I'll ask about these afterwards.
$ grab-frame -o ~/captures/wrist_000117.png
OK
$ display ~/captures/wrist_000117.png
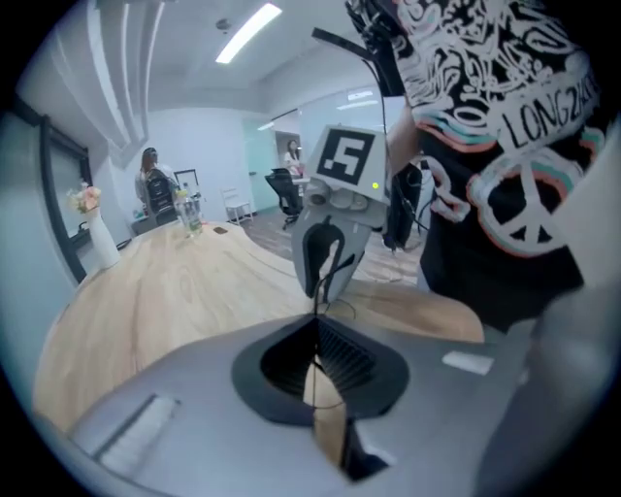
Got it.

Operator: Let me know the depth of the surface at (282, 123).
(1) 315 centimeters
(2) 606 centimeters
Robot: 1
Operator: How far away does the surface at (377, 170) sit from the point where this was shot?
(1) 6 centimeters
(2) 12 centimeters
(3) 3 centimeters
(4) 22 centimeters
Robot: 2
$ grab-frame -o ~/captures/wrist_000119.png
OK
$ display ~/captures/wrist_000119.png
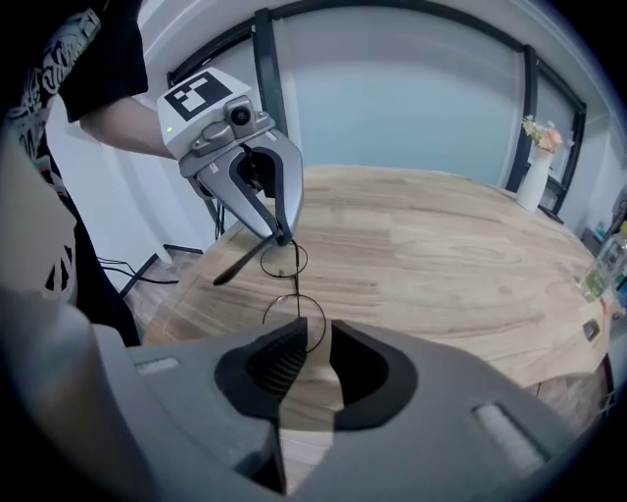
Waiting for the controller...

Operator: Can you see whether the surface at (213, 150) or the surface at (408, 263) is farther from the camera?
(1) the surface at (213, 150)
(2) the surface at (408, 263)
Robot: 2
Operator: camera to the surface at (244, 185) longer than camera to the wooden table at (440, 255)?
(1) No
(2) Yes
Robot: 1
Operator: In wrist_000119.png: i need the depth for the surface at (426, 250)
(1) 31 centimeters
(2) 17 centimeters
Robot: 2
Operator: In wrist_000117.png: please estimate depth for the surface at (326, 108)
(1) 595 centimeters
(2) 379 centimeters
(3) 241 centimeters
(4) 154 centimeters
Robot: 3
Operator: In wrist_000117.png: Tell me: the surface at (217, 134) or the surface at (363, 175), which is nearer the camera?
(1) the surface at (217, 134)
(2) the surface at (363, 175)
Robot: 2
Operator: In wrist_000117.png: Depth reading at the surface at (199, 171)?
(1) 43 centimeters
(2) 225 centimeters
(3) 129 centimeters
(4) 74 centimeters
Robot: 2
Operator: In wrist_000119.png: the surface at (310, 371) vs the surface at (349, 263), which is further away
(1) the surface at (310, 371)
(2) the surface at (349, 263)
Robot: 2
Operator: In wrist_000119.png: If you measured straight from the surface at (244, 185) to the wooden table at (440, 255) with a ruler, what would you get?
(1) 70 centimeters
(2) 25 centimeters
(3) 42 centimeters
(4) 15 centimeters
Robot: 2
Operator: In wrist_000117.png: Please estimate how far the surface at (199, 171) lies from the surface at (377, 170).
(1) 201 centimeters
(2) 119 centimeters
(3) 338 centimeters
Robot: 3
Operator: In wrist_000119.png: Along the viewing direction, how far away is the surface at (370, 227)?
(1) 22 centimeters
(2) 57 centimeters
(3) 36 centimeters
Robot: 1
